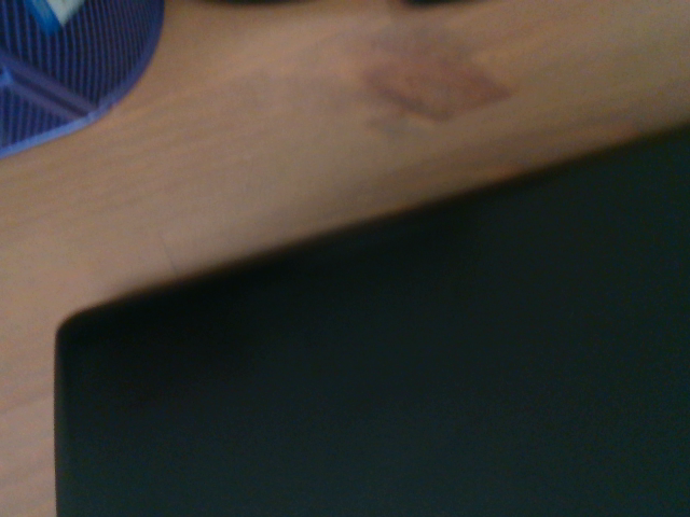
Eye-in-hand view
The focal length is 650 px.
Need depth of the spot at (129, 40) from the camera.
23.3 cm from the camera.

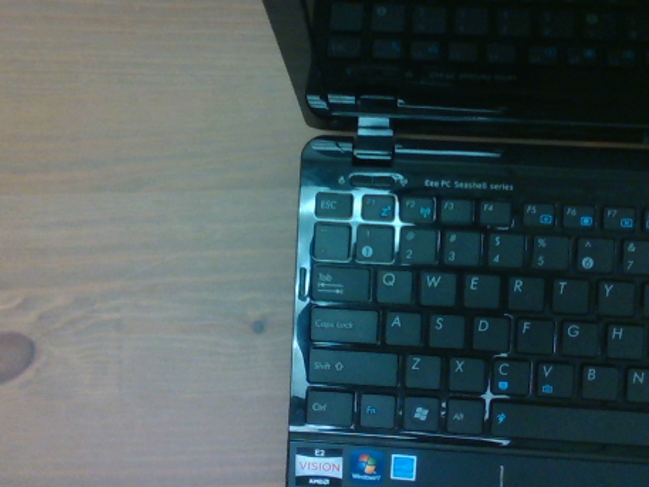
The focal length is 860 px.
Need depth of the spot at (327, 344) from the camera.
34.5 cm from the camera.

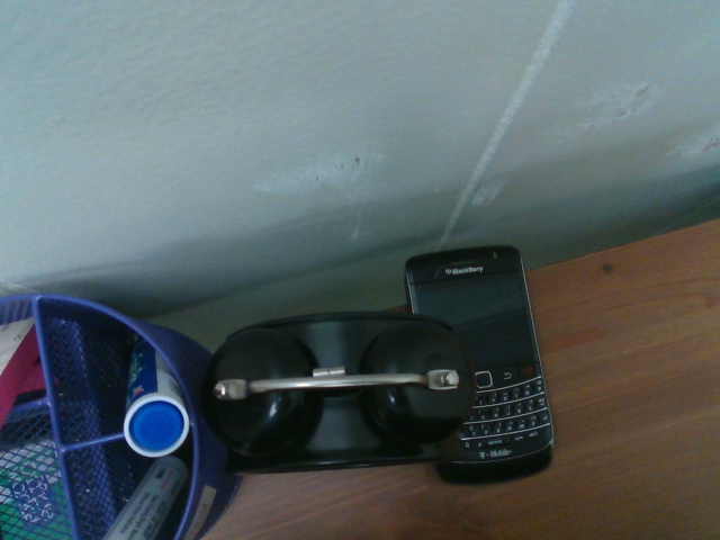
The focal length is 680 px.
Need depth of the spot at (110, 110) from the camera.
15.1 cm from the camera.

